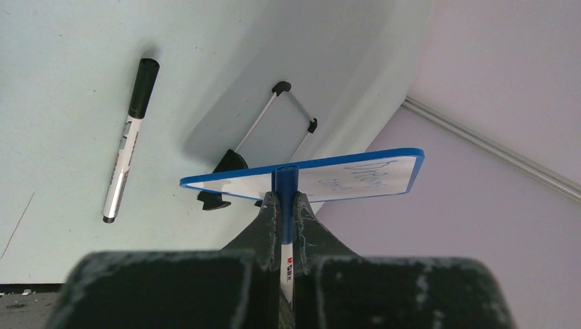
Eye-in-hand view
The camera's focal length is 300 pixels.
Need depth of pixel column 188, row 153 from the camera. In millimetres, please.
289
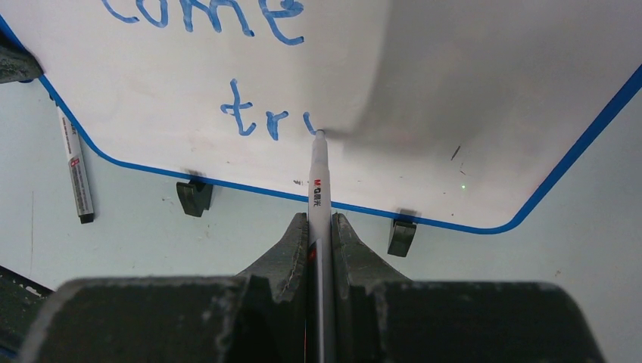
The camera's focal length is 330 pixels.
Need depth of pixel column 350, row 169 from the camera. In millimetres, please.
198
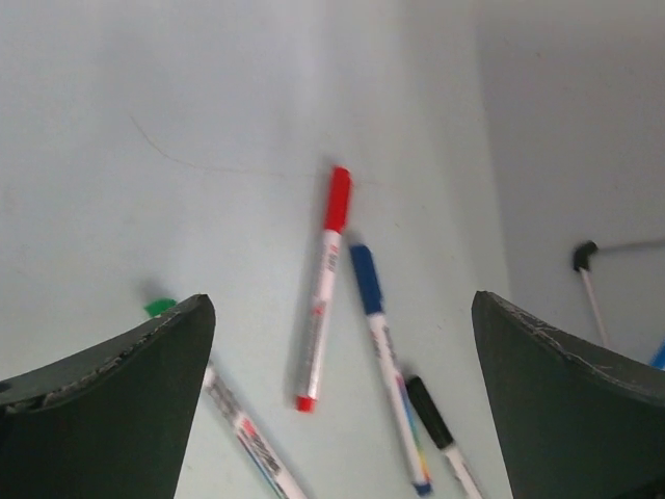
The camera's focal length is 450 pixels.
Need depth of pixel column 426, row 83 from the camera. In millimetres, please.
325
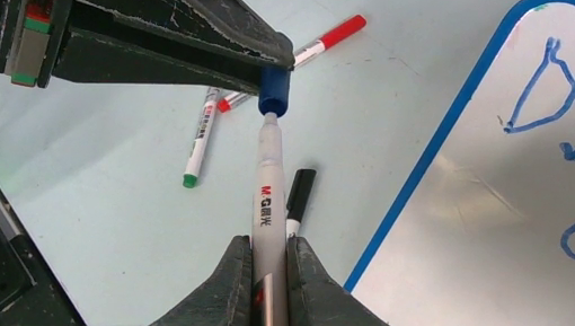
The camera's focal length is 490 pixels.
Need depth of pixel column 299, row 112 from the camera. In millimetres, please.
387
